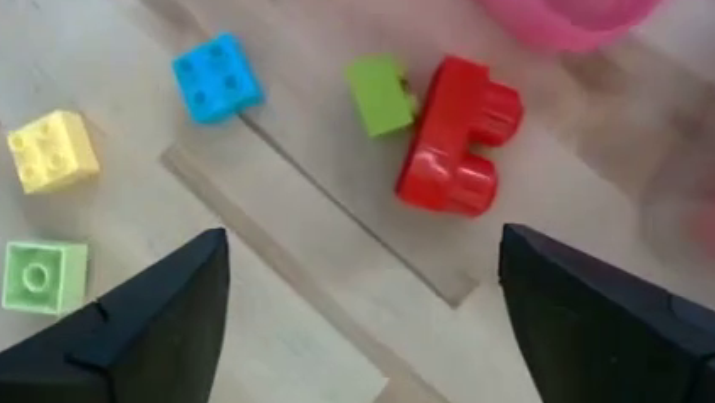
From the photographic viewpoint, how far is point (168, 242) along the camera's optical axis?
0.273 meters

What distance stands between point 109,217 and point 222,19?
4.56 inches

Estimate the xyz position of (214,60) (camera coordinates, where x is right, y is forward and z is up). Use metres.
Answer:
(-0.065, 0.245, 0.065)

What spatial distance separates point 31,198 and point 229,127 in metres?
0.115

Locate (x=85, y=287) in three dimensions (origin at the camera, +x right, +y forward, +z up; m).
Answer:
(-0.139, 0.278, -0.044)

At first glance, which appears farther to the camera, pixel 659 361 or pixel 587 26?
pixel 587 26

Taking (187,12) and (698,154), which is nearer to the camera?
(698,154)

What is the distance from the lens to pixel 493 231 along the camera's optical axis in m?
0.255

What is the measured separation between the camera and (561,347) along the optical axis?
0.088 meters

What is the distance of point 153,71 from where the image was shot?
27.2cm

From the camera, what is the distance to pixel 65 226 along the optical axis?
0.914ft

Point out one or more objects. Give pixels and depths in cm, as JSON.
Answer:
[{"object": "red block", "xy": [458, 132], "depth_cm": 22.4}, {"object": "blue block", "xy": [216, 77], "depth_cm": 24.8}, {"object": "green block", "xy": [44, 278], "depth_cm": 25.8}, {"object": "yellow block", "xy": [53, 153], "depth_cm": 25.6}]

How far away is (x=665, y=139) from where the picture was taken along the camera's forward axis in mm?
246

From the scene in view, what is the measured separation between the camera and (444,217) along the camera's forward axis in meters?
0.257

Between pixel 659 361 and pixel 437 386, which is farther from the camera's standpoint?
pixel 437 386

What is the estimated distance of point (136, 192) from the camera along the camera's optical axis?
274 millimetres

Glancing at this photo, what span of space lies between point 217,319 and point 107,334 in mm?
32

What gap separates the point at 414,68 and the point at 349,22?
3.8cm
